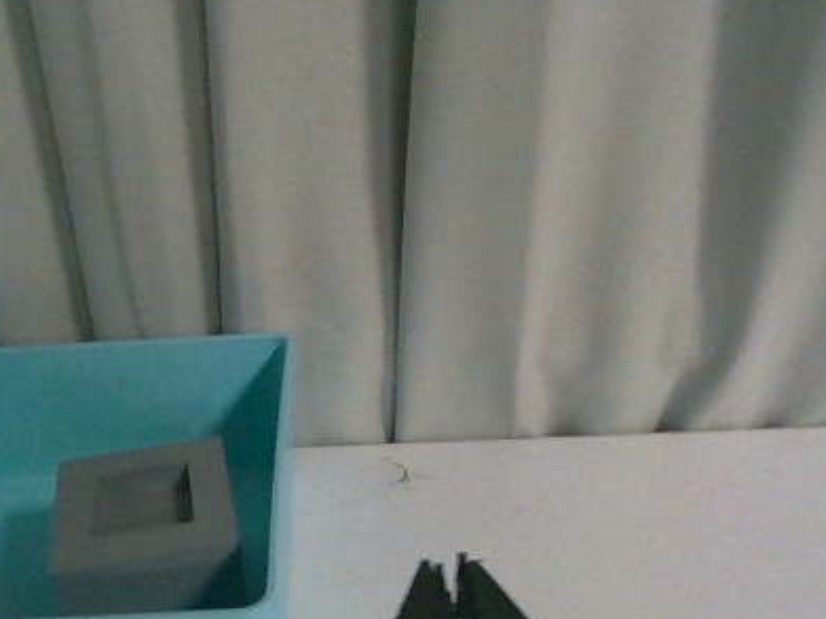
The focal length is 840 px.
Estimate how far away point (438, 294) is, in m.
0.527
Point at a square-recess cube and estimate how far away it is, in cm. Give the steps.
Location: (146, 527)
Edge pixels: (54, 536), (235, 520)
Size in the image = √((235 - 54)² + (536 - 520)²) = 182 px
Real size ≈ 8.8 cm
Distance = focal length · real size / size in the image = 840 · 8.8 / 182 = 40.6 cm
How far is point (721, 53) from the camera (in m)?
0.459
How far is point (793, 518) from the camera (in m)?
0.530
